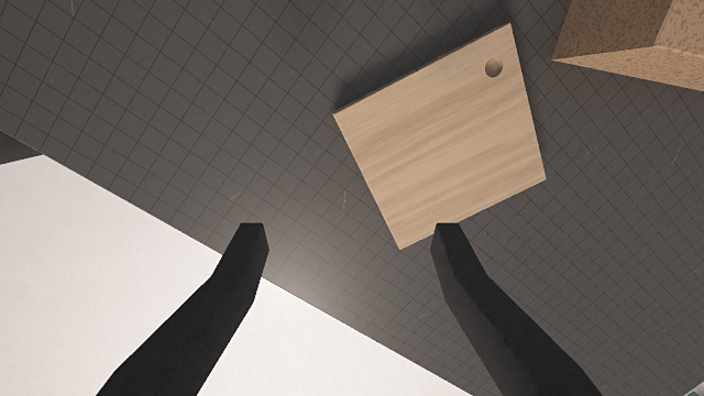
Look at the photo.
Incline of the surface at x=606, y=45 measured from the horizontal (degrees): 90
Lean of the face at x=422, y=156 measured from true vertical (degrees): 90
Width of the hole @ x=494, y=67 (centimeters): 1
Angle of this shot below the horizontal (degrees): 69
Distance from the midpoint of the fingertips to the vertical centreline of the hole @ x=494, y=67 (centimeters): 11
